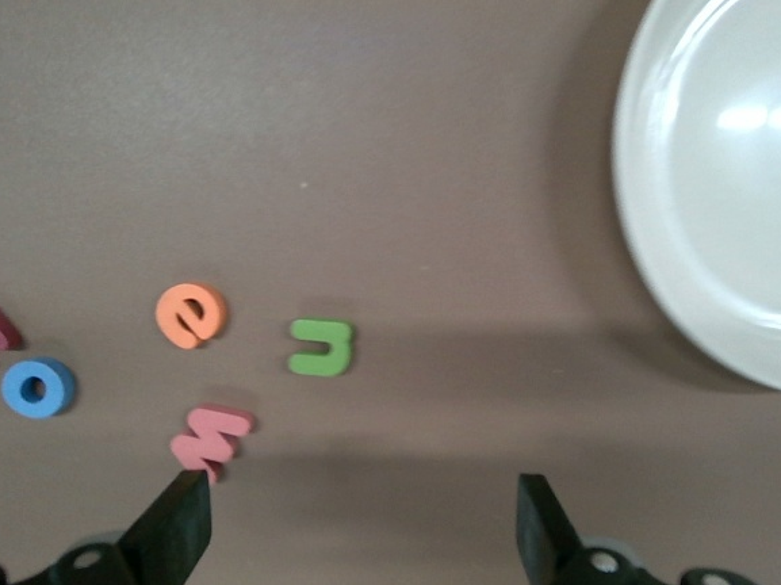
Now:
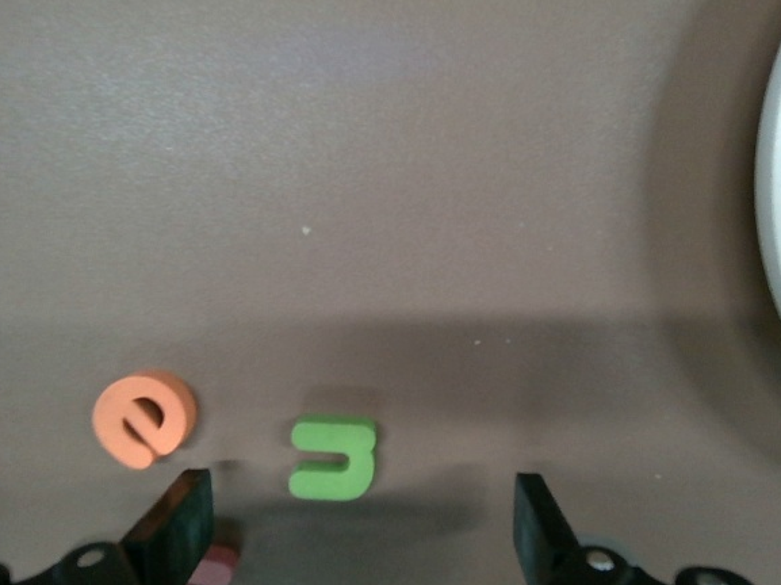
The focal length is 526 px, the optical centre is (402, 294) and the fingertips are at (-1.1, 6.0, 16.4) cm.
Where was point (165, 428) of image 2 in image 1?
[205, 321]
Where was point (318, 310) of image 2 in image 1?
[312, 242]
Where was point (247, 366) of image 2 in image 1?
[261, 280]
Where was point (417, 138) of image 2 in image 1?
[383, 121]
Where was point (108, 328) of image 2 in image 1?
[167, 251]
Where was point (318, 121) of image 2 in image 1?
[313, 107]
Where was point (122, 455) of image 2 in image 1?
[175, 339]
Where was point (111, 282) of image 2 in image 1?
[169, 219]
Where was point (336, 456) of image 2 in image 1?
[323, 344]
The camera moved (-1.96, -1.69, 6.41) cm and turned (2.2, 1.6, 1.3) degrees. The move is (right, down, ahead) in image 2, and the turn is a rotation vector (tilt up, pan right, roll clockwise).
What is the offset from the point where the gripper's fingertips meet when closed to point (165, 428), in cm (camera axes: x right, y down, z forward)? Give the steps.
Same point in image 1: (205, 321)
Lens distortion: small
Without the rotation = (205, 321) rotated by (-2.2, -1.6, -1.3) degrees = (188, 346)
Parallax in y = 346 − 428 = -82 px
Pixels from centre = 346 − 294 = 52 px
Depth = (focal length × move down − pixels from centre × move ahead) ÷ parallax = (526 × (-1.69) − 52 × 6.41) ÷ (-82) = (-888.94 − 333.32) ÷ (-82) = -1222.26 ÷ (-82) = 14.9 cm
Right of the camera = (x − centre x) × depth ÷ focal length = (165 − 402) × 14.9 ÷ 526 = -6.7 cm
Down from the camera = (y − centre y) × depth ÷ focal length = (428 − 294) × 14.9 ÷ 526 = 3.8 cm
Offset = (right, down, depth) − fingertips = (-6.7, 3.8, 14.9) − (-1.1, 6.0, 16.4) = (-5.6, -2.2, -1.5) cm
Between the fingers? no
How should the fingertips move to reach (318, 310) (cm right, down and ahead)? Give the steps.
Same point in image 1: (312, 242)
Lens distortion: small
Without the rotation = (312, 242) rotated by (-2.2, -1.6, -1.3) degrees = (296, 264)
Parallax in y = 264 − 310 = -46 px
Pixels from centre = 264 − 294 = -30 px
Depth = (focal length × move down − pixels from centre × move ahead) ÷ parallax = (526 × (-1.69) − (-30) × 6.41) ÷ (-46) = (-888.94 − (-192.3)) ÷ (-46) = -696.64 ÷ (-46) = 15.1 cm
Right of the camera = (x − centre x) × depth ÷ focal length = (318 − 402) × 15.1 ÷ 526 = -2.4 cm
Down from the camera = (y − centre y) × depth ÷ focal length = (310 − 294) × 15.1 ÷ 526 = 0.5 cm
Offset = (right, down, depth) − fingertips = (-2.4, 0.5, 15.1) − (-1.1, 6.0, 16.4) = (-1.3, -5.5, -1.3) cm
Between the fingers? no
